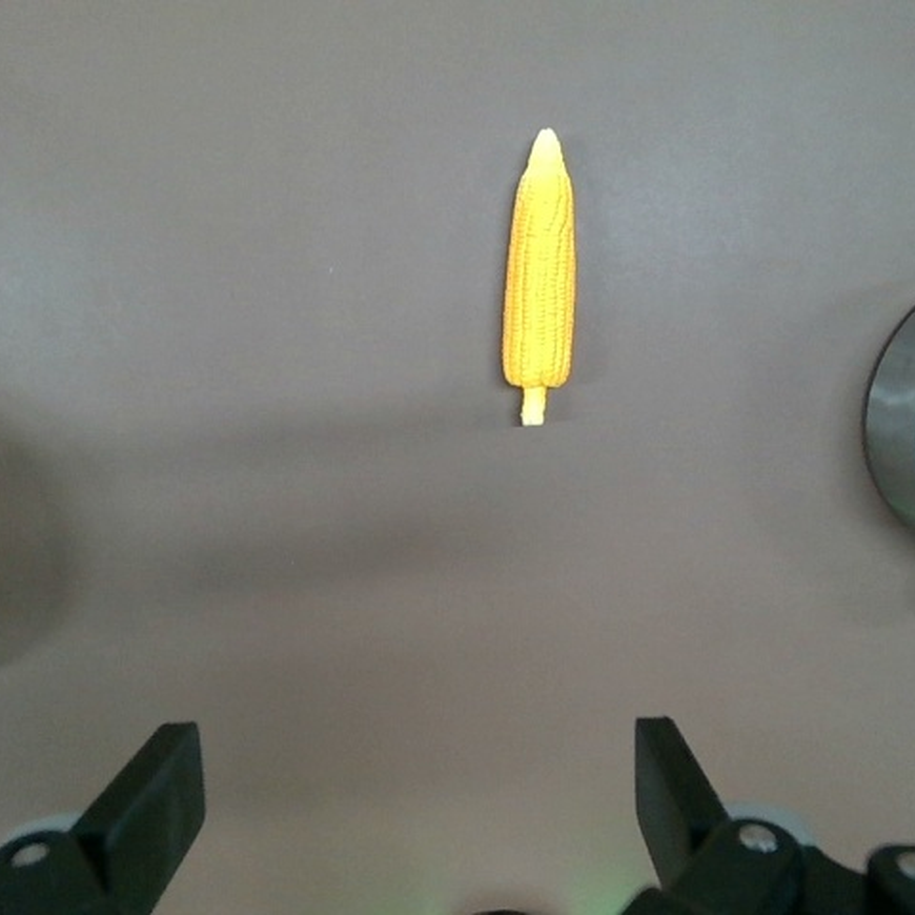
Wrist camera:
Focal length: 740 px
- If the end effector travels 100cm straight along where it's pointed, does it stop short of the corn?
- No.
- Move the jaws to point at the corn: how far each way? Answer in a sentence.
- The end effector points straight at the corn after shifting 6.4cm to the right and 13.1cm up.
